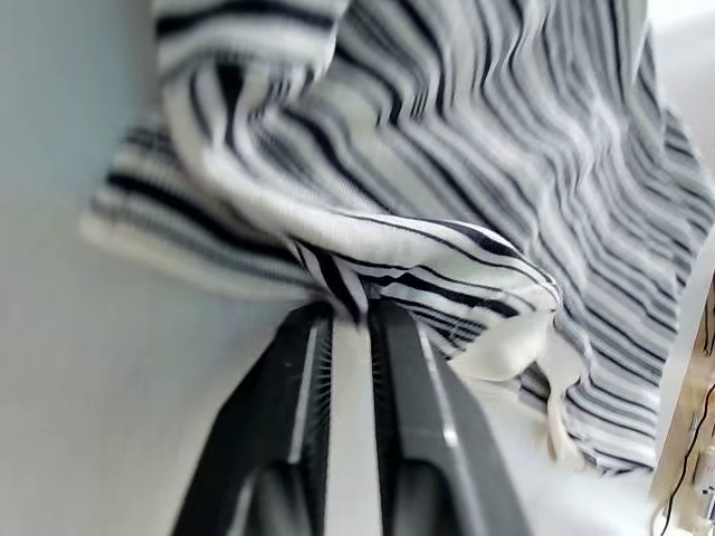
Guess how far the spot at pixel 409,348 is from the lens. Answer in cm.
7.0 centimetres
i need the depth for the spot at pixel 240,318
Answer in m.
0.089 metres
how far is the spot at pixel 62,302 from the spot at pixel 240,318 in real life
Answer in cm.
3.7 centimetres
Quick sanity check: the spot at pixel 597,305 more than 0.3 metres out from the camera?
no
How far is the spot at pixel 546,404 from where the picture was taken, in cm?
17.9 centimetres
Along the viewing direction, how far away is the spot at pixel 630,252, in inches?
8.2 inches
